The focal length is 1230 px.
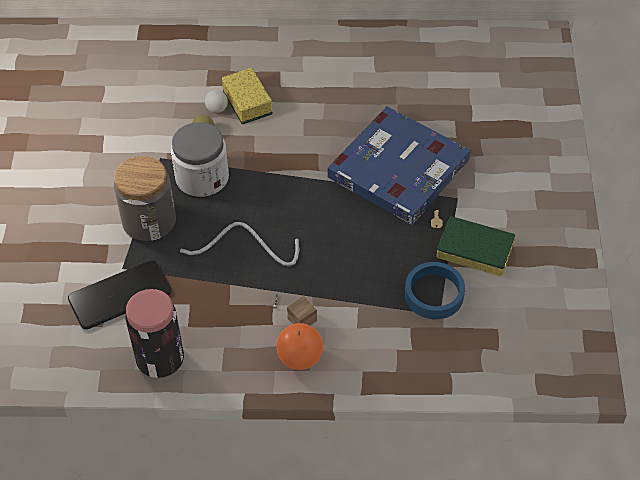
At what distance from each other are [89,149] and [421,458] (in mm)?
1014

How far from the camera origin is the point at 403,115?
2119mm

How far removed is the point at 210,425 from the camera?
8.817 feet

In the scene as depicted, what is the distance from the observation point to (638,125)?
3.202 metres

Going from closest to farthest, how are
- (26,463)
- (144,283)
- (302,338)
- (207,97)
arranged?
(302,338), (144,283), (207,97), (26,463)

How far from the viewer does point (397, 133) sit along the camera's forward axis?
2.095 metres

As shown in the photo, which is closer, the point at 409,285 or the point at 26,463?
the point at 409,285

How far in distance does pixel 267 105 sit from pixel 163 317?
0.538m

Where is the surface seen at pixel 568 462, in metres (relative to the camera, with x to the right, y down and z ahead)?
(0.528, 0.473, 2.625)

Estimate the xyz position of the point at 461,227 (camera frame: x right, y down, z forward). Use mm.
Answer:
(226, -20, 1972)

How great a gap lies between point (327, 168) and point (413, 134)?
0.534ft

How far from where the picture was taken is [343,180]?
6.716 feet

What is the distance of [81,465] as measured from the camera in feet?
8.638

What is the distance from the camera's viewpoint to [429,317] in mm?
1896

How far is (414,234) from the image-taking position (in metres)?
1.998

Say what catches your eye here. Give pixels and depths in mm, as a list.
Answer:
- phone (115, 293): 1924 mm

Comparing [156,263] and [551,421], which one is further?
[156,263]

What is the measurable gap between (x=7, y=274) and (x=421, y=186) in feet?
2.232
